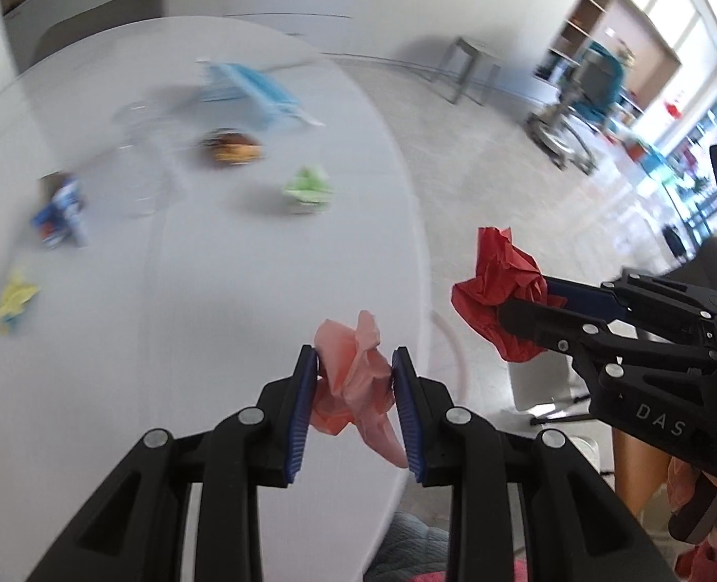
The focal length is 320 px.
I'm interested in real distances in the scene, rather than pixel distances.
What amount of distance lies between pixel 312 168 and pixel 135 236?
170 millimetres

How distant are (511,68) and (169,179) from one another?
272.4 centimetres

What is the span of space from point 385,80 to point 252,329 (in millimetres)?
2056

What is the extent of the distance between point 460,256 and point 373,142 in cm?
100.9

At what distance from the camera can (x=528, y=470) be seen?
0.063m

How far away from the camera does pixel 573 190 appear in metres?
1.749

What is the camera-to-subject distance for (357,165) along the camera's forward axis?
0.309 m

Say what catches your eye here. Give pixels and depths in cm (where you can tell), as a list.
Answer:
- blue packet (60, 210)
- pink crumpled wad (353, 380): 10.7 cm
- green wad (307, 187): 25.3 cm
- yellow scrap (15, 301)
- light blue face mask (251, 89): 27.1 cm

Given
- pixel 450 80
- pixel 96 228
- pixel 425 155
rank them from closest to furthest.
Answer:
1. pixel 96 228
2. pixel 425 155
3. pixel 450 80

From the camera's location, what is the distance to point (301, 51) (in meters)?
0.400

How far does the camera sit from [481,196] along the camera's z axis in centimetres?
144.1

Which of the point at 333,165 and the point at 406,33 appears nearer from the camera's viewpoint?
the point at 333,165

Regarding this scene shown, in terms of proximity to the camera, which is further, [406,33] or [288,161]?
[406,33]

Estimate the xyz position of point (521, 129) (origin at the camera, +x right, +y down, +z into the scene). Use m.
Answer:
(1.209, -1.180, 1.891)

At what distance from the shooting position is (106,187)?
9.42 inches

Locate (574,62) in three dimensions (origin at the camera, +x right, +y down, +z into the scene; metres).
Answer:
(1.904, -1.972, 1.731)

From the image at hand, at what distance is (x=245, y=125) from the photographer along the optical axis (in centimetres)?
30.4

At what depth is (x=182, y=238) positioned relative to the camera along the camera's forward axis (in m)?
0.238
